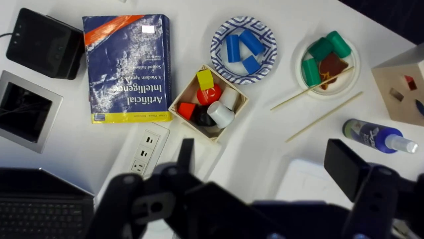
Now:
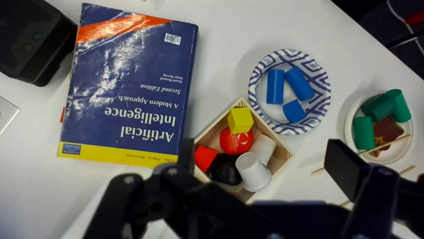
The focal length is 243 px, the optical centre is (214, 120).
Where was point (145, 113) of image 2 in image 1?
[140, 85]
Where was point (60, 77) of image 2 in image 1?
[82, 71]
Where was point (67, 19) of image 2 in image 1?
[76, 30]
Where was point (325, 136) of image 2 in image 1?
[281, 80]
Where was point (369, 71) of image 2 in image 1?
[314, 19]
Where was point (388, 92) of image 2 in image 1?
[328, 34]
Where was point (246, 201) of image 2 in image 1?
[218, 135]
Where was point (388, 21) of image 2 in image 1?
out of view
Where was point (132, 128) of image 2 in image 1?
[134, 98]
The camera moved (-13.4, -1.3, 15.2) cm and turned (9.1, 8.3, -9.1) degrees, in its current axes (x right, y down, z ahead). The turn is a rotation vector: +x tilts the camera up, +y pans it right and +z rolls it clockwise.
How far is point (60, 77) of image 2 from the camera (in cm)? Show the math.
Same point in image 1: (82, 71)
Lens distortion: small
Without the rotation = (82, 71) rotated by (-9.1, -8.3, 9.1) degrees = (44, 83)
Parallax in x = 44 − 60 = -16 px
Pixels from centre = 44 − 214 = -170 px
Depth = (focal length × move right − pixels from centre × move ahead) / parallax = (243 × (-13.4) − (-170) × 15.2) / (-16) = (-3256.2 − (-2584)) / (-16) = -672.2 / (-16) = 42.0 cm
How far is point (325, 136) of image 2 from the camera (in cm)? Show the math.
Same point in image 1: (281, 80)
Lens distortion: small
Without the rotation = (281, 80) rotated by (-9.1, -8.3, 9.1) degrees = (246, 127)
Parallax in x = 246 − 325 = -79 px
Pixels from centre = 246 − 214 = 32 px
Depth = (focal length × move right − pixels from centre × move ahead) / parallax = (243 × (-13.4) − 32 × 15.2) / (-79) = (-3256.2 − 486.4) / (-79) = -3742.6 / (-79) = 47.4 cm
